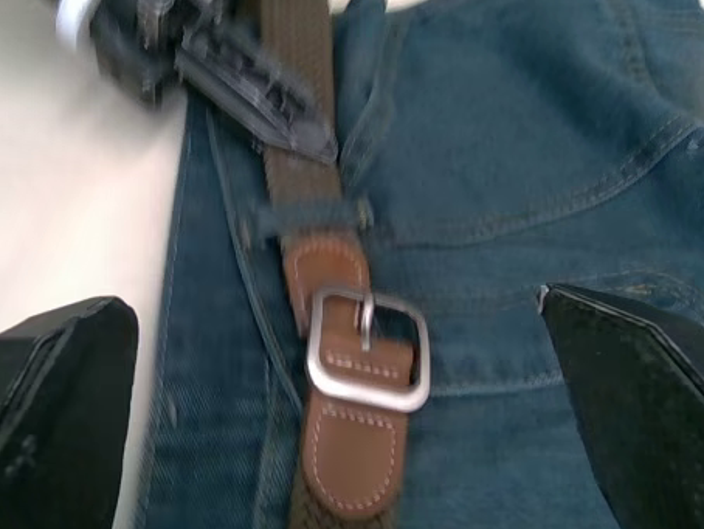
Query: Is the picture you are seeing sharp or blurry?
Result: It is somewhat blurry, especially around the dark mechanical part at the top left.
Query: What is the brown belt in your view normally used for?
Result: It is normally worn around the waist to hold up clothing.
Query: What is the depth value of the braided belt @ [301, 65]?
Result: approximately 26.6cm
Query: Would you say the surface at [506, 5] lies more than 62cm from where the camera is? (Y/N)
Result: N
Query: How far is the surface at [546, 16] from me, looking through this camera?
Result: approximately 33.7cm
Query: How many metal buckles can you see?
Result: One buckle
Query: is the camera less than 50cm away from the buckle @ [368, 348]
(Y/N)
Result: Y
